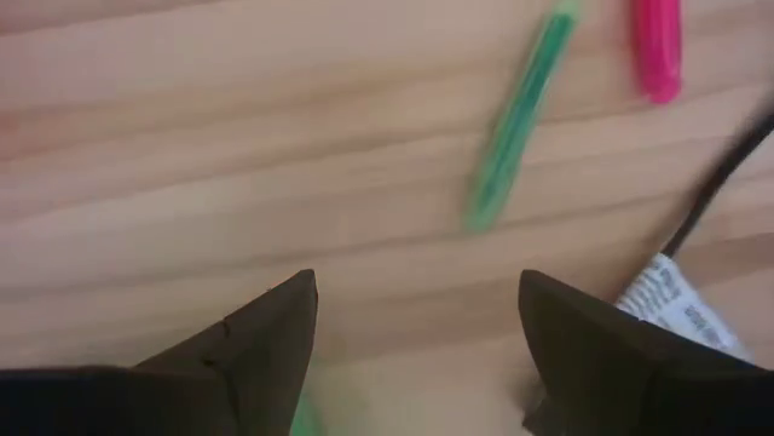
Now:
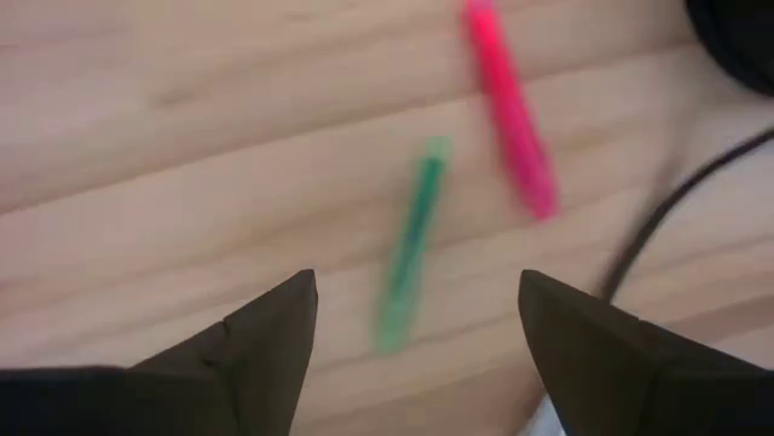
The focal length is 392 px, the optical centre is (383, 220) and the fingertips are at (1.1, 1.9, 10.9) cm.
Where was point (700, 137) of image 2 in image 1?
out of view
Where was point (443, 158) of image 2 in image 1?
[575, 15]
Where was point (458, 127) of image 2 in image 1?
out of view
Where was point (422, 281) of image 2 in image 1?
[522, 161]
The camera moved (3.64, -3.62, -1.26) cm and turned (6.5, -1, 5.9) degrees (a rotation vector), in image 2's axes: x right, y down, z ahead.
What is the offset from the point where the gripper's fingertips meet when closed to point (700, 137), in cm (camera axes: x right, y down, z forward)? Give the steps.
Same point in image 1: out of view, so can't triangulate
Estimated depth ≈ 16.2 cm
Right of the camera ≈ 13.3 cm
Down from the camera ≈ -3.5 cm
Offset = (right, down, depth) - fingertips = (13.3, -3.5, 16.2) - (1.1, 1.9, 10.9) = (12.2, -5.4, 5.3) cm
If I closed now, would that point be between the fingertips? no
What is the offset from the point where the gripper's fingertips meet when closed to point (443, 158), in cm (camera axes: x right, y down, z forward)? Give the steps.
Same point in image 1: (575, 15)
Lens distortion: small
Without the rotation = (575, 15) rotated by (-6.5, 1, -5.9) degrees = (554, 50)
Shift in x = 554 - 443 = 111 px
Pixels from centre = 554 - 383 = 171 px
Depth = (focal length · move right - pixels from centre · move ahead) / shift = (392 · 3.64 - 171 · (-1.26)) / 111 = (1426.88 - (-215.46)) / 111 = 1642.34 / 111 = 14.8 cm
Right of the camera = (x - centre x) · depth / focal length = (443 - 383) · 14.8 / 392 = 2.3 cm
Down from the camera = (y - centre y) · depth / focal length = (158 - 220) · 14.8 / 392 = -2.3 cm
Offset = (right, down, depth) - fingertips = (2.3, -2.3, 14.8) - (1.1, 1.9, 10.9) = (1.2, -4.2, 3.9) cm
If I closed now, would that point be between the fingertips? no
